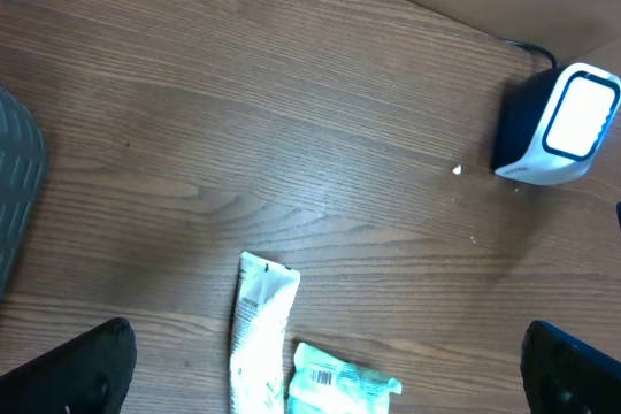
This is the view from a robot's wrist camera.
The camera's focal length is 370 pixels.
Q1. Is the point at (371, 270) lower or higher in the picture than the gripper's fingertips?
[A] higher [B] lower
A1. [A]

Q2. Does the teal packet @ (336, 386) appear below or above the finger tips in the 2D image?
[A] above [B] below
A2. [B]

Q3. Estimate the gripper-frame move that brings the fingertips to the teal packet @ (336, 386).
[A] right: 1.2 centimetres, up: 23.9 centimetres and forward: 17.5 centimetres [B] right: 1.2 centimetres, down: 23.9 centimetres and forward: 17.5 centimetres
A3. [B]

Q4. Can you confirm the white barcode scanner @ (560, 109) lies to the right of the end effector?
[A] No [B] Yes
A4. [B]

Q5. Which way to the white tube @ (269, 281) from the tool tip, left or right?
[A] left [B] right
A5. [A]

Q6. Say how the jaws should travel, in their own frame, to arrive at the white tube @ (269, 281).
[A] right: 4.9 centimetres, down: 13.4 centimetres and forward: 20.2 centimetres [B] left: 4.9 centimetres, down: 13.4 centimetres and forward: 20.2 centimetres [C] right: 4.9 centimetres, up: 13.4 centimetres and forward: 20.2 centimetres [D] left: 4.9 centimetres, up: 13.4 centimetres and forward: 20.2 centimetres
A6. [B]

